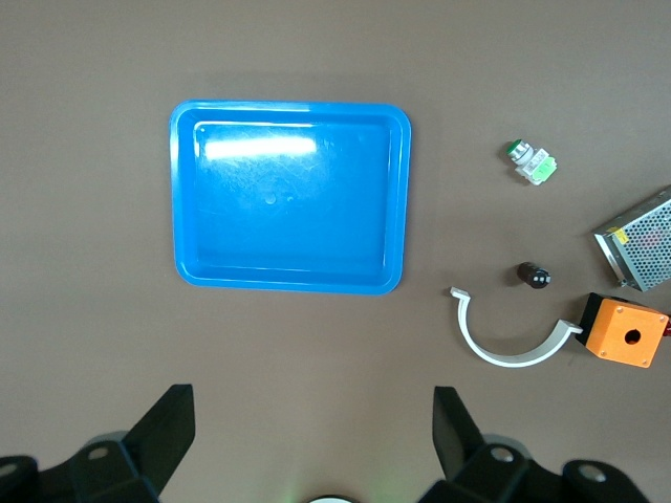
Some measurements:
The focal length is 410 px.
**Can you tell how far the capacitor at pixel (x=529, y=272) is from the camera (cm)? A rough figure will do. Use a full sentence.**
The range from the camera to the capacitor at pixel (x=529, y=272) is 56 cm.

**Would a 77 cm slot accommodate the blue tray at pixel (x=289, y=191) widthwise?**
Yes.

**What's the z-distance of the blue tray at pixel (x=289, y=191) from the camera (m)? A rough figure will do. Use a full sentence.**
The camera is separated from the blue tray at pixel (x=289, y=191) by 0.59 m.

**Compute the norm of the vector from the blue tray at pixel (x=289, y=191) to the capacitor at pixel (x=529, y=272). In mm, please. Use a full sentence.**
The Euclidean distance from the blue tray at pixel (x=289, y=191) to the capacitor at pixel (x=529, y=272) measures 359 mm.

